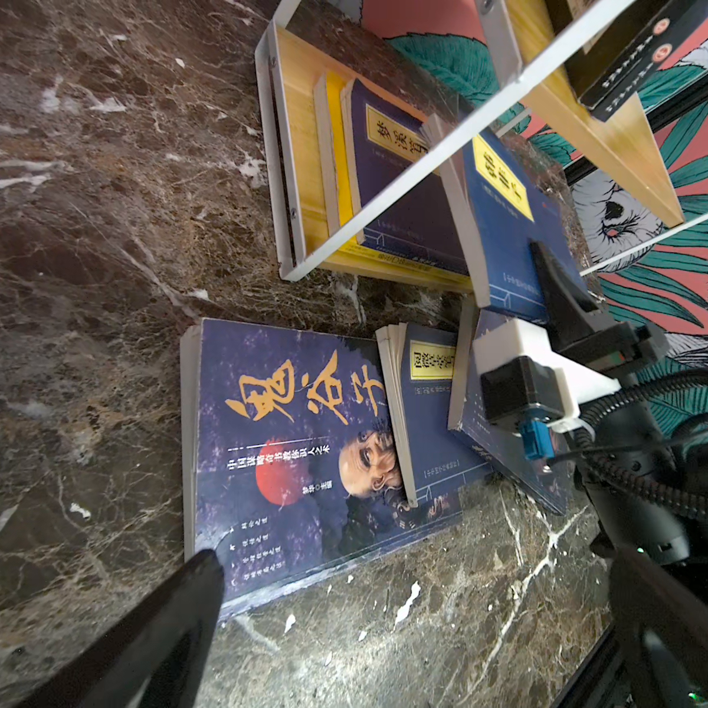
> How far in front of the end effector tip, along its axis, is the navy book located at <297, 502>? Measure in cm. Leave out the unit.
11.6
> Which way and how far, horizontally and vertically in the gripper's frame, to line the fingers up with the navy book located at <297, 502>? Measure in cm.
6.9 to the left, then 10.4 down
